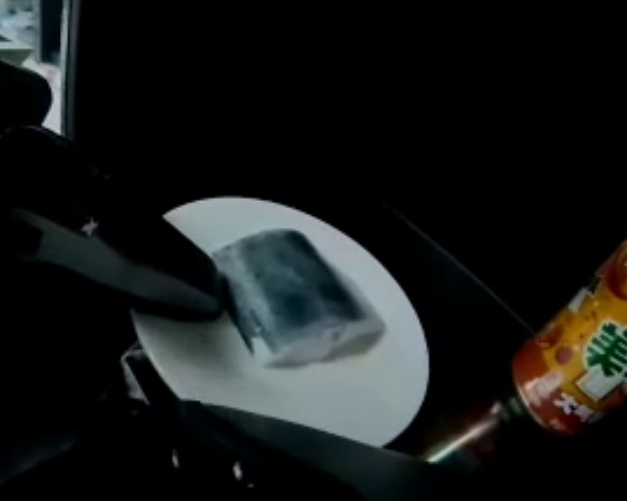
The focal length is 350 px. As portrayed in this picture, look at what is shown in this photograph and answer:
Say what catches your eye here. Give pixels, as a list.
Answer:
- orange can (611, 334)
- white plate (346, 399)

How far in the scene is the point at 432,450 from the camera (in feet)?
0.895

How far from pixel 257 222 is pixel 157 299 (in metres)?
0.093

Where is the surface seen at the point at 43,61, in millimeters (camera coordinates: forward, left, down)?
(1028, 1030, -794)

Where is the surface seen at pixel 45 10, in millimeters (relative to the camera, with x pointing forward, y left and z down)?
(925, 951, -964)

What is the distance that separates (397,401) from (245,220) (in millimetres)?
118

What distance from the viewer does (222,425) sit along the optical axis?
0.292 ft

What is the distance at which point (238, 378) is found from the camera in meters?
0.134

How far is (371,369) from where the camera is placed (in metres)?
0.166

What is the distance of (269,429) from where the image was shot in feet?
0.292

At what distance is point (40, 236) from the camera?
7.7 cm

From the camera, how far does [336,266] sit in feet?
0.611

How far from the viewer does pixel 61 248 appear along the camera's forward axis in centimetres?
8.2
